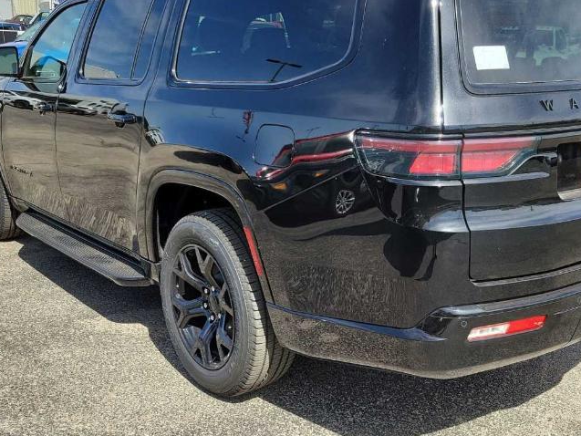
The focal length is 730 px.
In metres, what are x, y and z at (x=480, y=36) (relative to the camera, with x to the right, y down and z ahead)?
(0.65, -0.62, 2.44)

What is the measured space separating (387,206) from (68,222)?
2750 mm

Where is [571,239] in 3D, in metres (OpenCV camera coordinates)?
(0.99, 0.08, 2.51)

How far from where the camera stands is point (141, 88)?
11.8 ft

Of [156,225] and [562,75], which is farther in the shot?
[156,225]

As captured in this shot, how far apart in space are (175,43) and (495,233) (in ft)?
6.21

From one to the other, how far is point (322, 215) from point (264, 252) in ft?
1.23

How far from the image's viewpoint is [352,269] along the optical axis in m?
2.53

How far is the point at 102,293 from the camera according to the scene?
4.69m

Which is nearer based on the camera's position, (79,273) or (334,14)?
(334,14)

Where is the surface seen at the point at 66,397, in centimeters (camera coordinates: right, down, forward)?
(-99, 79, 336)

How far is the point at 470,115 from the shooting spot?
2314mm

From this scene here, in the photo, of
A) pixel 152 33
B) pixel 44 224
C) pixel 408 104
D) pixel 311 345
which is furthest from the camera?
pixel 44 224

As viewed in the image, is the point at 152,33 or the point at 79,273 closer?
the point at 152,33

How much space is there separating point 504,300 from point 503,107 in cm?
65

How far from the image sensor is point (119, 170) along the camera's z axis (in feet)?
12.3

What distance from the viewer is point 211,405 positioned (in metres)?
3.28

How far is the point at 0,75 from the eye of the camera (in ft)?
16.8

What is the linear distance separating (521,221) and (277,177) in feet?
2.93

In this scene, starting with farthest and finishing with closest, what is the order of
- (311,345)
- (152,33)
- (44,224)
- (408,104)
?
(44,224) → (152,33) → (311,345) → (408,104)

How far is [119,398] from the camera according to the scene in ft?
11.0

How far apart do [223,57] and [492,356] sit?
5.53ft

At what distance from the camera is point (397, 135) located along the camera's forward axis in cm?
234
